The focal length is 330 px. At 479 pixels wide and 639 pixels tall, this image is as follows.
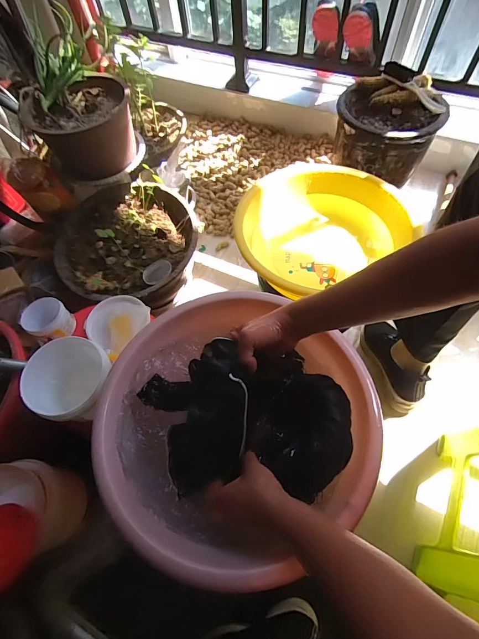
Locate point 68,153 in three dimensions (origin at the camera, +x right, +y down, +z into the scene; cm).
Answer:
(-39.4, -38.3, 75.2)

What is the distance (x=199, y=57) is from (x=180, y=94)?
15.3 cm

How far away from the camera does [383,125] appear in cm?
78.9

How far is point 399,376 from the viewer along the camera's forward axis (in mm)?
719

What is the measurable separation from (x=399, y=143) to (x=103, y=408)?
2.720 ft

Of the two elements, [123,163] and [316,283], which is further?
[123,163]

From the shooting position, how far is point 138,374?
0.502 m

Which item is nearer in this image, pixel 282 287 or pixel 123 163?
pixel 282 287

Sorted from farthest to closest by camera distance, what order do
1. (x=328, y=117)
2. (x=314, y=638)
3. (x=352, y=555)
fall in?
(x=328, y=117)
(x=314, y=638)
(x=352, y=555)

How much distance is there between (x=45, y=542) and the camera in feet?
1.838

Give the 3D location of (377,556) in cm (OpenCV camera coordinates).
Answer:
(11.3, 19.5, 26.8)

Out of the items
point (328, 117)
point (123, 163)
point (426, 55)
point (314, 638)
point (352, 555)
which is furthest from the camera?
point (328, 117)

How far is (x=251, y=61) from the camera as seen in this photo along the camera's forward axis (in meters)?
1.207

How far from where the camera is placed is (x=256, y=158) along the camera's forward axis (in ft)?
3.936

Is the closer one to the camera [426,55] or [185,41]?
[426,55]

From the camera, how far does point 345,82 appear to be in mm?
1167

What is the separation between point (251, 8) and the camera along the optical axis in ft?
3.624

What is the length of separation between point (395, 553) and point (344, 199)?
0.726 metres

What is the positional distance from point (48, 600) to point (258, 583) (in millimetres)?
539

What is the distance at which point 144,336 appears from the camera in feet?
1.665

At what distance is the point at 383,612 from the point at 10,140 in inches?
50.55

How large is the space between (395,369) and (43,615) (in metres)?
0.835

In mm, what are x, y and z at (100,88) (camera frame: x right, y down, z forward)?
(-327, -544, 772)
